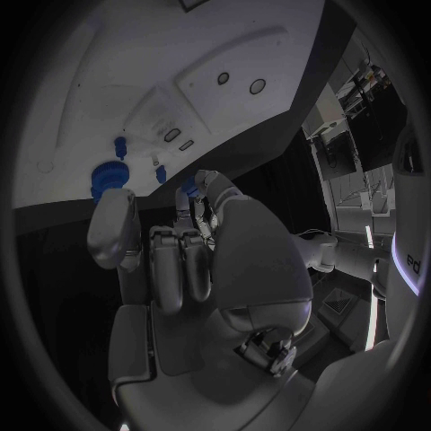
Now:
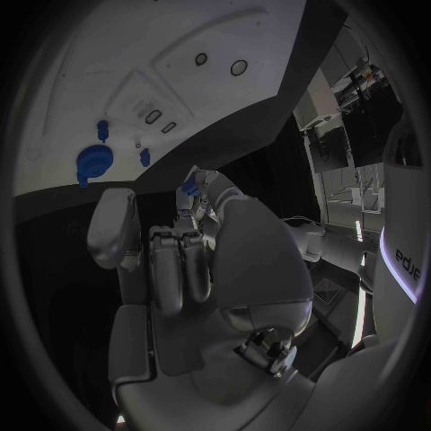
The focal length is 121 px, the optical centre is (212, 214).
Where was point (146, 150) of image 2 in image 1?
[162, 167]
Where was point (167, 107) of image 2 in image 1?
[186, 125]
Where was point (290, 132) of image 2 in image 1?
[298, 143]
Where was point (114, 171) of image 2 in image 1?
[129, 186]
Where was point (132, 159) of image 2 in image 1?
[148, 176]
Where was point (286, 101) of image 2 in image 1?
[297, 115]
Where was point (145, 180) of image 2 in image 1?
[159, 195]
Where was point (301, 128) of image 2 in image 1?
[307, 137]
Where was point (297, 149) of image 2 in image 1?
[305, 158]
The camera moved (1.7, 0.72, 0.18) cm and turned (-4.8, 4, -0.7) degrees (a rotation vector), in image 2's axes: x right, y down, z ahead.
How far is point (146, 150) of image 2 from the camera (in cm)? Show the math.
Same point in image 1: (162, 167)
Lens distortion: too large to triangulate
Estimated depth ≈ 19.9 cm
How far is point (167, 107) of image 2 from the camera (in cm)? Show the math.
Same point in image 1: (186, 125)
Lens distortion: too large to triangulate
Estimated depth ≈ 12.7 cm
